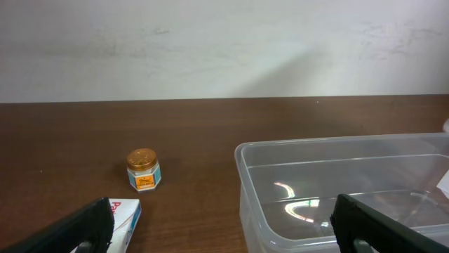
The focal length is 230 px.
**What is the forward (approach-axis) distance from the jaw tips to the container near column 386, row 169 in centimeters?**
19.9 centimetres

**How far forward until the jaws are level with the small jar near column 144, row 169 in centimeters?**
17.7 centimetres

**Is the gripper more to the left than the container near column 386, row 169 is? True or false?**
true

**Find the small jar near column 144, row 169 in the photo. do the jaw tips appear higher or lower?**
lower

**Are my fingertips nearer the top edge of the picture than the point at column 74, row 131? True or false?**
false

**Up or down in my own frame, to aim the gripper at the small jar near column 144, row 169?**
down

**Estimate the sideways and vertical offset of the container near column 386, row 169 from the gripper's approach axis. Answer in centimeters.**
23.5 centimetres to the right and 12.8 centimetres down

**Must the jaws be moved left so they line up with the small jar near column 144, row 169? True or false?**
true

